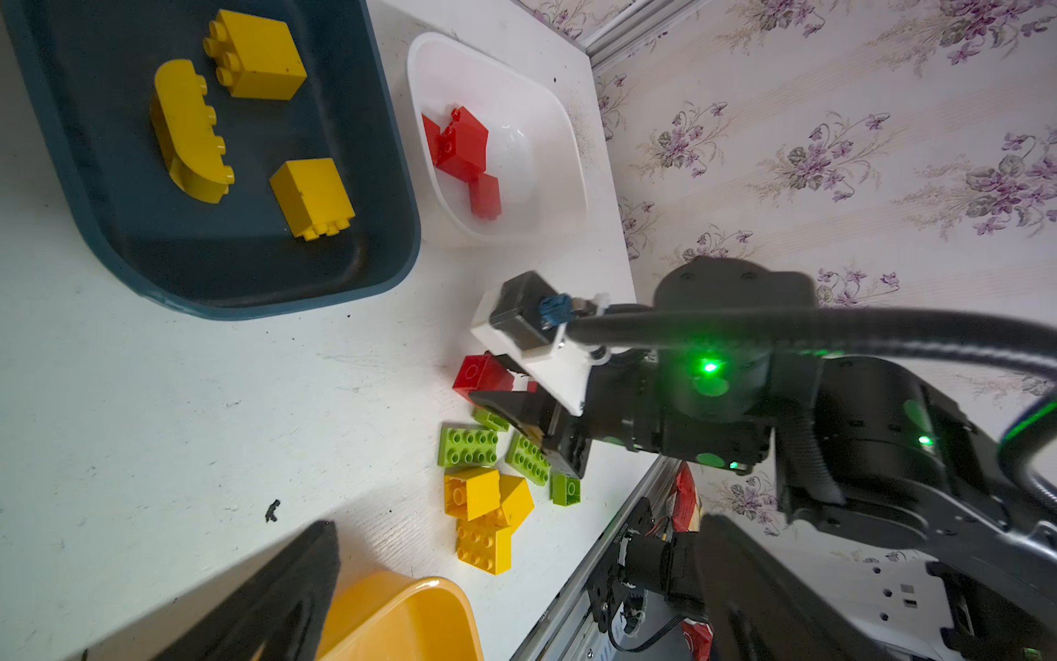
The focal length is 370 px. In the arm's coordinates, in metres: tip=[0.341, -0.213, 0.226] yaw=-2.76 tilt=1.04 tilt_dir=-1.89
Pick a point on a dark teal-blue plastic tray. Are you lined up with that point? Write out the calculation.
Dark teal-blue plastic tray: pixel (218, 260)
Where the gripper would land if lowered vertically: (272, 471)
Error right in the image ≈ -0.047 m
Error up in the image ≈ 0.118 m
Image right, in the arm's axes = (cos(yaw), sin(yaw)) = (cos(-2.76), sin(-2.76)) = (-0.928, -0.372)
Image up, in the arm's axes = (-sin(yaw), cos(yaw)) = (0.372, -0.928)
Move = error right × image right + error up × image up = -0.047 × (-0.928, -0.372) + 0.118 × (0.372, -0.928) = (0.088, -0.092) m
Goal = tip + move = (0.341, -0.213) + (0.088, -0.092) = (0.429, -0.305) m
Distance to move = √(0.088² + (-0.092)²) = 0.127 m
Lined up (within 0.02 m)? 0.127 ≥ 0.02, so no
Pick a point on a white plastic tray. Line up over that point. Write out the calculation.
White plastic tray: pixel (453, 76)
Where the gripper would land if lowered vertically: (272, 471)
Error right in the image ≈ 0.090 m
Error up in the image ≈ 0.327 m
Image right, in the arm's axes = (cos(yaw), sin(yaw)) = (cos(-2.76), sin(-2.76)) = (-0.928, -0.372)
Image up, in the arm's axes = (-sin(yaw), cos(yaw)) = (0.372, -0.928)
Move = error right × image right + error up × image up = 0.090 × (-0.928, -0.372) + 0.327 × (0.372, -0.928) = (0.038, -0.337) m
Goal = tip + move = (0.341, -0.213) + (0.038, -0.337) = (0.379, -0.550) m
Distance to move = √(0.038² + (-0.337)²) = 0.339 m
Lined up already (within 0.02 m)? 0.339 ≥ 0.02, so no
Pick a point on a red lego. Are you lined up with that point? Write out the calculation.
Red lego: pixel (486, 205)
Where the gripper would land if lowered vertically: (272, 471)
Error right in the image ≈ 0.159 m
Error up in the image ≈ 0.241 m
Image right, in the arm's axes = (cos(yaw), sin(yaw)) = (cos(-2.76), sin(-2.76)) = (-0.928, -0.372)
Image up, in the arm's axes = (-sin(yaw), cos(yaw)) = (0.372, -0.928)
Move = error right × image right + error up × image up = 0.159 × (-0.928, -0.372) + 0.241 × (0.372, -0.928) = (-0.058, -0.283) m
Goal = tip + move = (0.341, -0.213) + (-0.058, -0.283) = (0.283, -0.496) m
Distance to move = √((-0.058)² + (-0.283)²) = 0.289 m
Lined up (within 0.02 m)? 0.289 ≥ 0.02, so no
